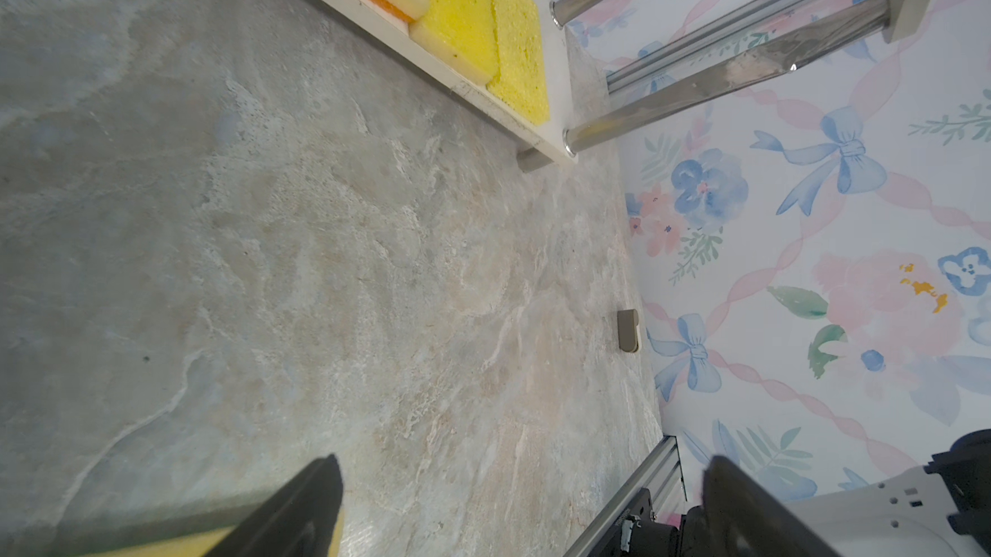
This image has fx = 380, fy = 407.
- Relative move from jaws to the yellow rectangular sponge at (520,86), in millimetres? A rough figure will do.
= right 4, up 68 and forward 290
